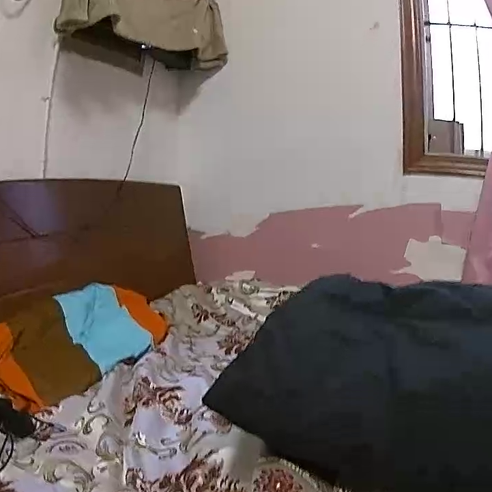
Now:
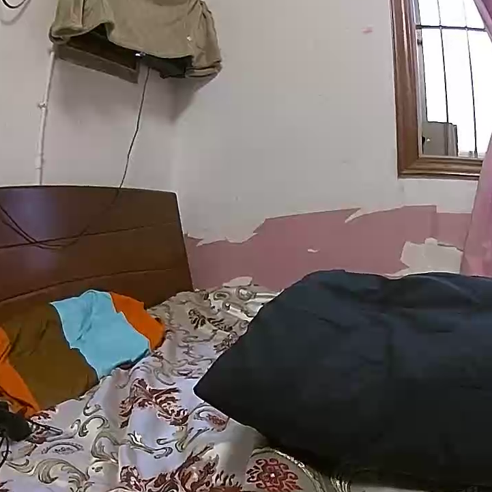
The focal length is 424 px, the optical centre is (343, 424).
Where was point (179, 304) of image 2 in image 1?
[182, 298]
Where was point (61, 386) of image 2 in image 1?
[65, 383]
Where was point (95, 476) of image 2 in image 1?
[101, 477]
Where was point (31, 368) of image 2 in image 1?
[34, 363]
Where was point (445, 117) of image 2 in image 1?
[452, 115]
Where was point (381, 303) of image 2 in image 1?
[385, 314]
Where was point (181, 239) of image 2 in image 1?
[184, 232]
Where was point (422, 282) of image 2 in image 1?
[425, 292]
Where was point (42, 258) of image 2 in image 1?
[46, 252]
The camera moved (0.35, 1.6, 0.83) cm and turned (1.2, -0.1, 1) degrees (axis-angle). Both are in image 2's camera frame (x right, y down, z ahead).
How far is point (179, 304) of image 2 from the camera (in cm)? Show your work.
In image 1: (182, 298)
Lens distortion: too large to triangulate
Depth by eye ~ 127.4 cm
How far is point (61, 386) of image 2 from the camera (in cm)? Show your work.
In image 1: (65, 383)
Lens distortion: too large to triangulate
Depth by eye ~ 68.9 cm
